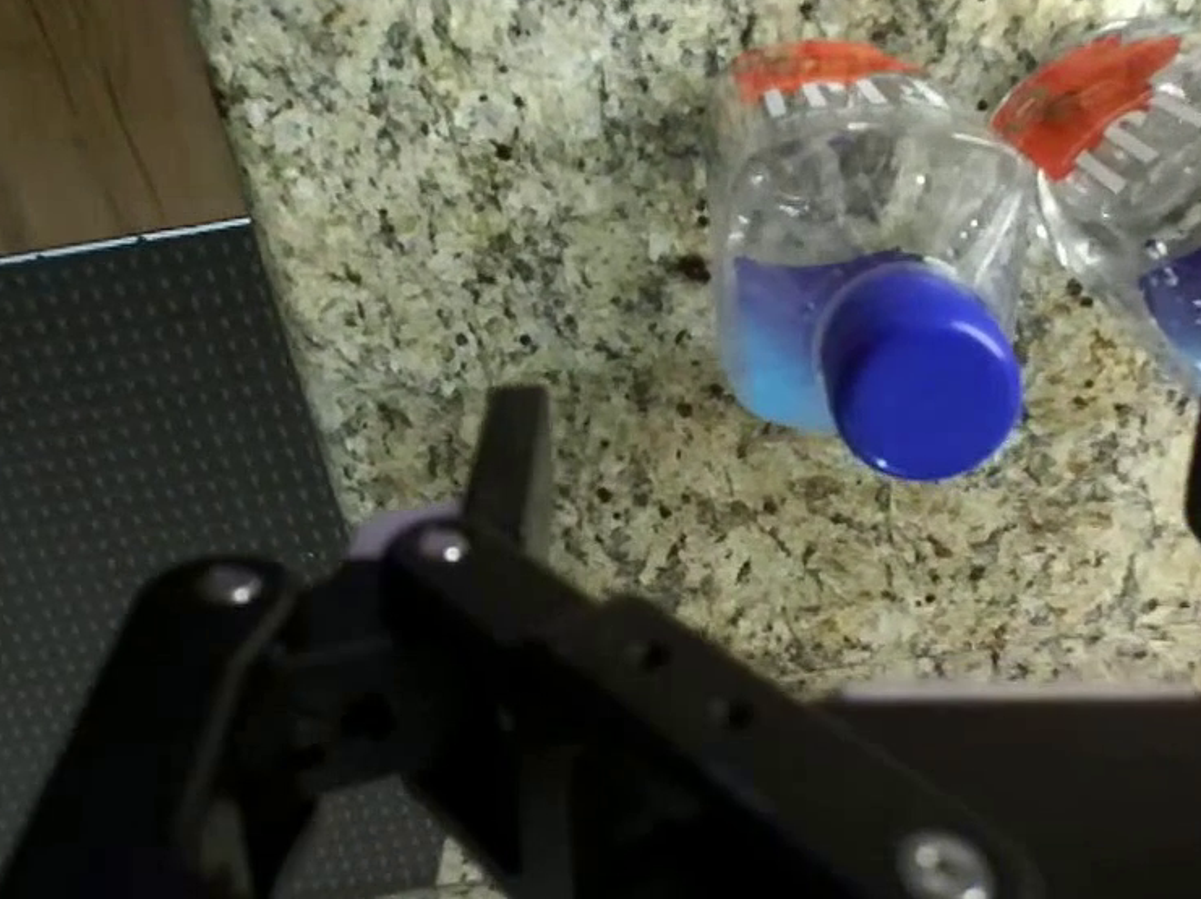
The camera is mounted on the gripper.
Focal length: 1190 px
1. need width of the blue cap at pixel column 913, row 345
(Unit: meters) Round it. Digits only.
0.03
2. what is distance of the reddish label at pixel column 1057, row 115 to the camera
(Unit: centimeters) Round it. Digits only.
30
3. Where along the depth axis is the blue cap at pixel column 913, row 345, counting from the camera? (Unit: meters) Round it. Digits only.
0.18
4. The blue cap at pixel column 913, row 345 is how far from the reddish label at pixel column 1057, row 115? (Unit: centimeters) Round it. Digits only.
14
